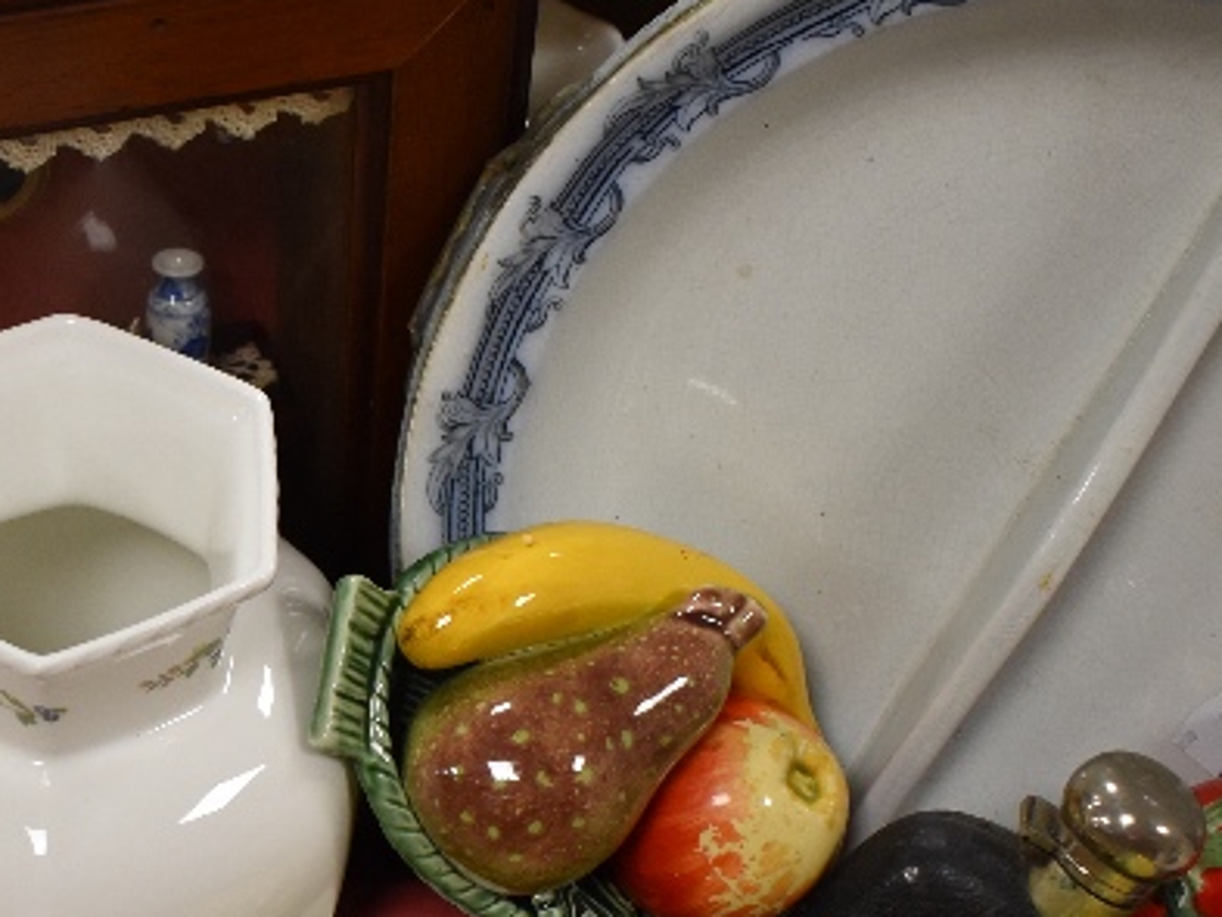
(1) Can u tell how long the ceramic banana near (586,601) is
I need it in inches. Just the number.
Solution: 3.2
